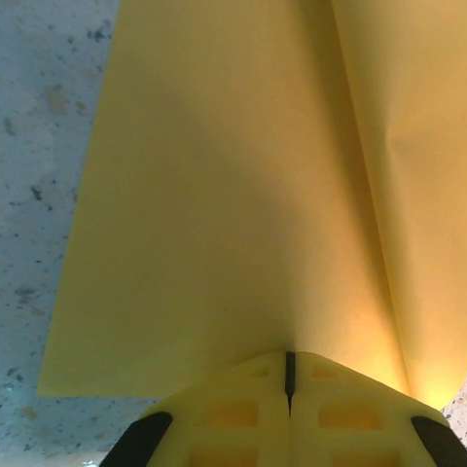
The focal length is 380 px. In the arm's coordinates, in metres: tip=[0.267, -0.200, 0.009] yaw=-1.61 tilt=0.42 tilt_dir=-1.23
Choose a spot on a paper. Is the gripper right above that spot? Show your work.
Paper: at (247, 196)
Where the gripper would land: (288, 368)
Offset right in the picture ≈ -0.010 m
Offset up in the picture ≈ 0.045 m
Picture right, in the arm's axes = (cos(yaw), sin(yaw)) = (cos(-1.61), sin(-1.61)) = (-0.039, -0.999)
Picture up, in the arm's axes = (-sin(yaw), cos(yaw)) = (0.999, -0.039)
Move = offset right · picture right + offset up · picture up = -0.010 · (-0.039, -0.999) + 0.045 · (0.999, -0.039) = (0.045, 0.008) m
New position = tip + move = (0.267, -0.200) + (0.045, 0.008) = (0.312, -0.192) m
Length of the move = √(0.045² + 0.008²) = 0.046 m
Lined up (within 0.02 m)? 0.046 ≥ 0.02, so no
